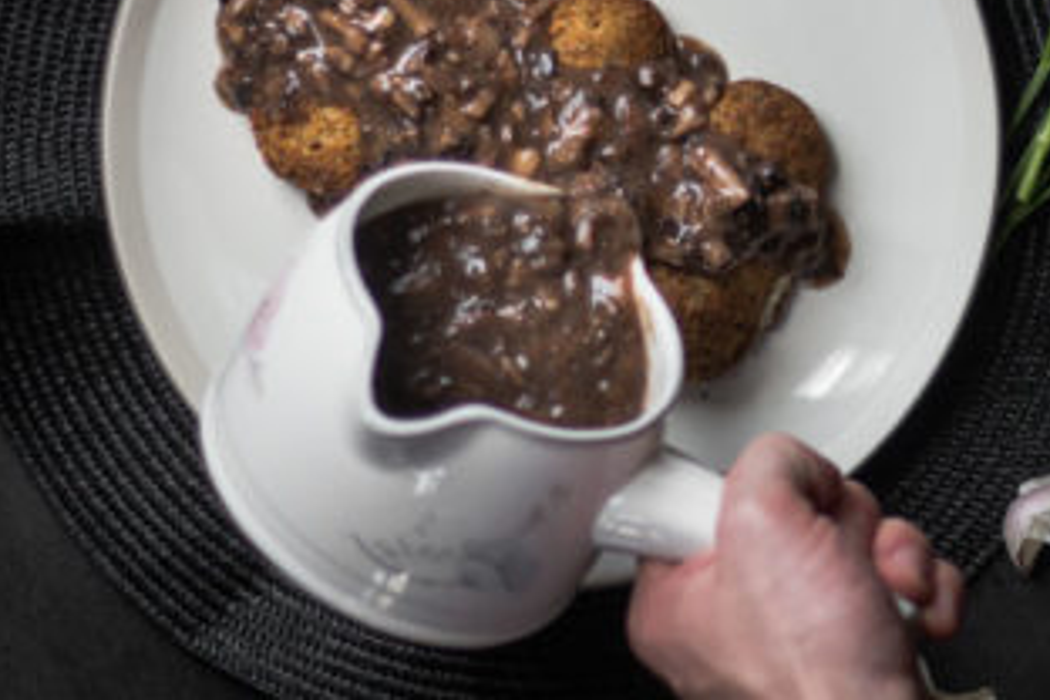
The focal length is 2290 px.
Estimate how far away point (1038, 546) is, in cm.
73.5
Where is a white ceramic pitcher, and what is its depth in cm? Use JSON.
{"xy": [439, 472], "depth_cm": 56.8}
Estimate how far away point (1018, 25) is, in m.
0.734
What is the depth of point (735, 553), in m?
0.590
